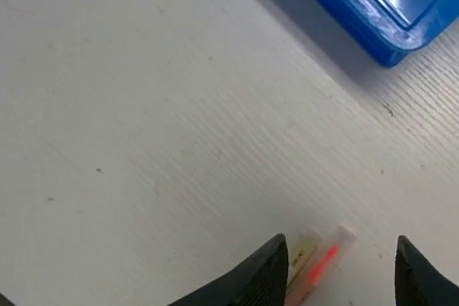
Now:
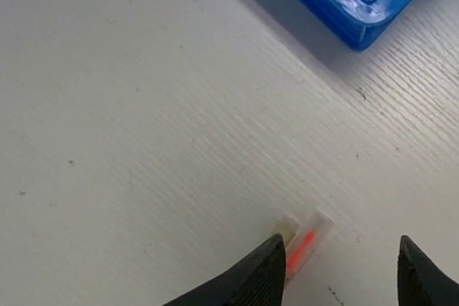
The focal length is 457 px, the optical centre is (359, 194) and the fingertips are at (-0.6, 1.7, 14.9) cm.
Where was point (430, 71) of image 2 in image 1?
[458, 89]
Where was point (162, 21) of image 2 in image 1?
[192, 32]
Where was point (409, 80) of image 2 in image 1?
[437, 98]
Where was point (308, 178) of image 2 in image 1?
[332, 193]
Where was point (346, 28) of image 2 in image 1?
[379, 48]
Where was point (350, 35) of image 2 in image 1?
[381, 53]
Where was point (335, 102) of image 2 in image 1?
[362, 118]
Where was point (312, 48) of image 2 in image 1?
[341, 63]
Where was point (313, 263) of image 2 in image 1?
[335, 277]
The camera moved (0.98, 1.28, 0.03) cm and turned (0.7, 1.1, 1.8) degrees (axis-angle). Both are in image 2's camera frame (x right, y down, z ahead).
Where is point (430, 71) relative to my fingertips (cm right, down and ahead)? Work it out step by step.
Match in image 1: (458, 89)
Lens distortion: small
With the camera's turn undone = (458, 89) rotated by (-0.7, -1.1, -1.8) degrees = (445, 92)
Parallax in y = 92 - 71 = 21 px
Pixels from centre = 92 - 194 = -102 px
Depth = (focal length × move down - pixels from centre × move ahead) / parallax = (457 × 1.28 - (-102) × 0.03) / 21 = (584.96 - (-3.06)) / 21 = 588.02 / 21 = 28.0 cm
Right of the camera = (x - centre x) × depth / focal length = (430 - 359) × 28.0 / 457 = 4.4 cm
Down from the camera = (y - centre y) × depth / focal length = (71 - 194) × 28.0 / 457 = -7.5 cm
Offset = (right, down, depth) - fingertips = (4.4, -7.5, 28.0) - (-0.6, 1.7, 14.9) = (5.0, -9.2, 13.1) cm
Is that point where the fingertips would close? no
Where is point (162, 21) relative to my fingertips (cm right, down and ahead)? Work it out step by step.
Match in image 1: (192, 32)
Lens distortion: small
With the camera's turn undone = (192, 32) rotated by (-0.7, -1.1, -1.8) degrees = (178, 43)
Parallax in y = 43 - 21 = 22 px
Pixels from centre = 43 - 194 = -151 px
Depth = (focal length × move down - pixels from centre × move ahead) / parallax = (457 × 1.28 - (-151) × 0.03) / 22 = (584.96 - (-4.53)) / 22 = 589.49 / 22 = 26.8 cm
Right of the camera ≈ -11.7 cm
Down from the camera ≈ -10.2 cm
Offset = (right, down, depth) - fingertips = (-11.7, -10.2, 26.8) - (-0.6, 1.7, 14.9) = (-11.1, -11.9, 11.9) cm
Is that point where the fingertips would close? no
